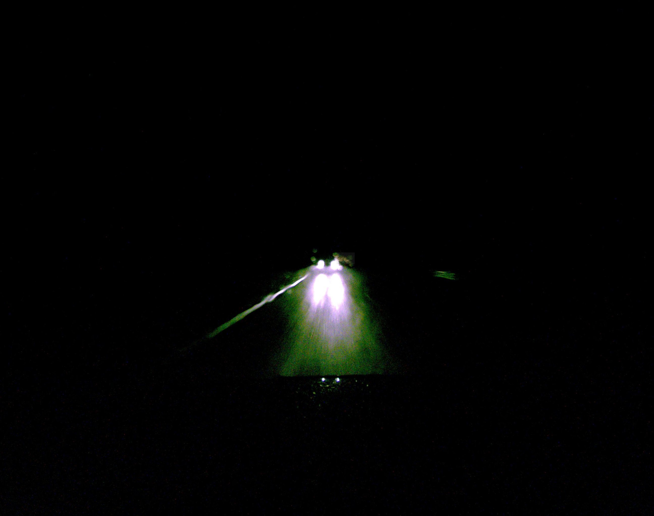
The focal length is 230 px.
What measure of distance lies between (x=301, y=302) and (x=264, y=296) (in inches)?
66.5

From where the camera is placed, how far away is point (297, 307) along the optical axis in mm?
7976

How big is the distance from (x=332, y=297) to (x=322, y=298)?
17.9 inches

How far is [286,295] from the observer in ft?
35.4

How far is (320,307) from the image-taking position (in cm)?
785

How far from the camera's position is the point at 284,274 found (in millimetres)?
18468

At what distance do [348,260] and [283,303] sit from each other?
56.9 meters

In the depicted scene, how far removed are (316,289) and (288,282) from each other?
301cm

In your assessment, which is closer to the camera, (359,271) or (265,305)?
(265,305)

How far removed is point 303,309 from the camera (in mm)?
7622

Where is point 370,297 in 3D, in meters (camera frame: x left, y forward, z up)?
(-1.77, 9.73, -1.56)

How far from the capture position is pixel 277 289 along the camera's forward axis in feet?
37.8

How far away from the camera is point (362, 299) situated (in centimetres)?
925

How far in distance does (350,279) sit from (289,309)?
1040 cm

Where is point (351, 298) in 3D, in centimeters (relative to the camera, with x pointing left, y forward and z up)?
(-96, 964, -160)

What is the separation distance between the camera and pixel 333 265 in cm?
2635

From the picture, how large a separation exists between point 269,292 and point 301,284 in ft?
15.3

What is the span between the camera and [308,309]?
7.61m

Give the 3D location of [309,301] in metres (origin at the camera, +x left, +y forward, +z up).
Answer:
(0.72, 8.96, -1.61)
